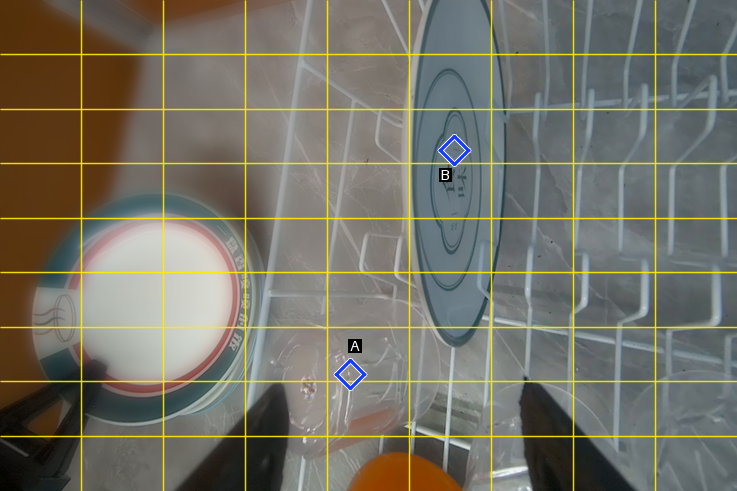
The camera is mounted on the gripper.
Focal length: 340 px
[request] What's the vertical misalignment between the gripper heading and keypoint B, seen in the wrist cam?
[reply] up 3.3 centimeters
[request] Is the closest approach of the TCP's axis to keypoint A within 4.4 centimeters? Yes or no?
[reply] no
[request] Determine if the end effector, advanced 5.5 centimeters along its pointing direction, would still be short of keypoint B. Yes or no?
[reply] yes
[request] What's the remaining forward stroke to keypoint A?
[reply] about 6.7 centimeters
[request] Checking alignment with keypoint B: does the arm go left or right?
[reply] right
